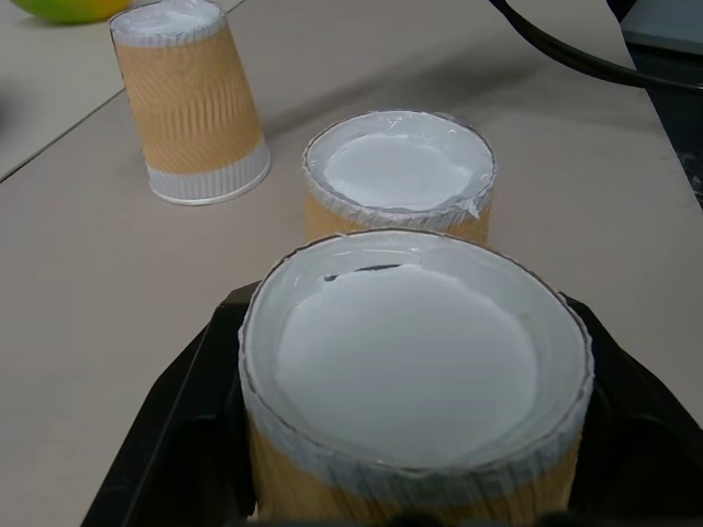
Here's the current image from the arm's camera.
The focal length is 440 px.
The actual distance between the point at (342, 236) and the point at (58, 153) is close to 296 mm.
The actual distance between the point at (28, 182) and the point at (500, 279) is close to 302 mm.
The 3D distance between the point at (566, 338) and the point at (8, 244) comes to 270 mm.
